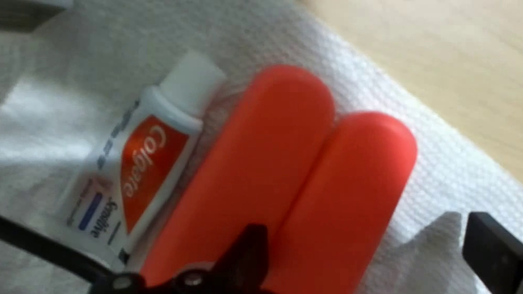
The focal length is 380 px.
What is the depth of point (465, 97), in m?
0.17
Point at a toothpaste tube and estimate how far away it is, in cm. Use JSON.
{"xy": [137, 173], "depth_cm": 15.9}
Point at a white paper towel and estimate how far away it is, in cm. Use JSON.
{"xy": [441, 173], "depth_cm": 17.7}
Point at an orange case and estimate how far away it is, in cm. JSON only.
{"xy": [331, 209], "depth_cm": 15.3}
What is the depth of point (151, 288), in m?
0.11
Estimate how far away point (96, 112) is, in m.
0.16
